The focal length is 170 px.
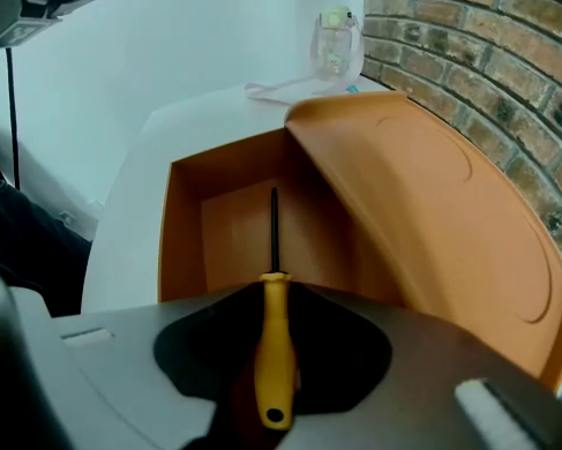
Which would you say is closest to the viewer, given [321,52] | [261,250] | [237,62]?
[261,250]

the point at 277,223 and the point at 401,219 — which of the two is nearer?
the point at 401,219

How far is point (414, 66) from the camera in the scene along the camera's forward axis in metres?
0.223

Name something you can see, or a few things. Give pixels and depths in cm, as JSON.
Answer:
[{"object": "screwdriver", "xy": [276, 352], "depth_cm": 10.1}, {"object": "container", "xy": [182, 241], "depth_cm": 11.2}, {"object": "dark shaft", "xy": [275, 231], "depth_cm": 14.6}]

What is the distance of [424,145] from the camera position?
0.322 feet

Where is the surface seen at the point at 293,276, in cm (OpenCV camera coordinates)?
(1.0, 4.0, 13.3)

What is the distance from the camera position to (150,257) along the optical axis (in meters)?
0.144

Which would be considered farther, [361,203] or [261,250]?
[261,250]

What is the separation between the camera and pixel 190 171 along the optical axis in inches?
5.31

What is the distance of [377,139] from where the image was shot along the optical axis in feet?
0.346

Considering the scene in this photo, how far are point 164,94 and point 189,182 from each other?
0.412 meters

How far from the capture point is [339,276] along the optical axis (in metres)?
0.130

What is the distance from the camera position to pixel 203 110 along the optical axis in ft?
0.968

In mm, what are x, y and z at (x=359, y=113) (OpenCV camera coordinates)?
(67, -92, 120)

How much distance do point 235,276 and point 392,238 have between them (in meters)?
0.111

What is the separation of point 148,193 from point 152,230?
0.062 meters

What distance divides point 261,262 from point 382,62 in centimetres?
53.9

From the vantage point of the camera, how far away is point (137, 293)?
0.128 metres
